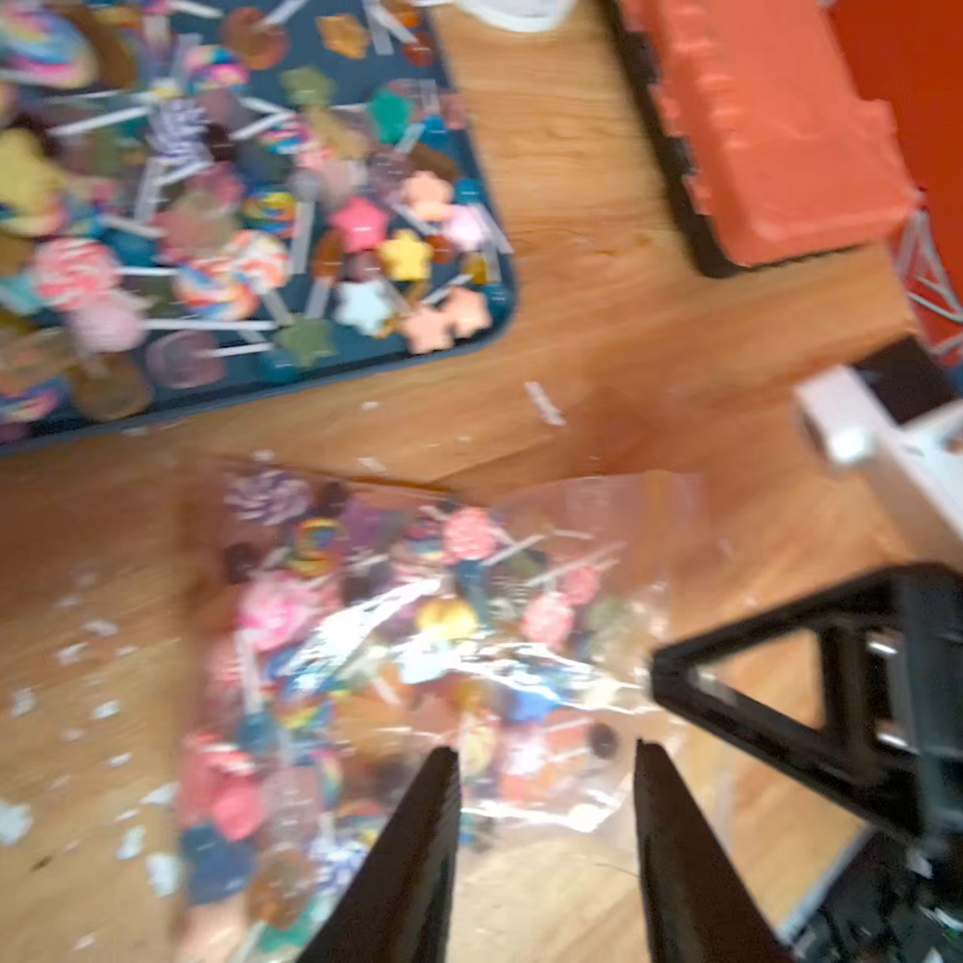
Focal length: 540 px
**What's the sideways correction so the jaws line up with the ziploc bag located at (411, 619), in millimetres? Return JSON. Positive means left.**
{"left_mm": 52}

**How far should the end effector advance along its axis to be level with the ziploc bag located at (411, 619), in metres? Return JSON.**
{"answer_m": 0.11}

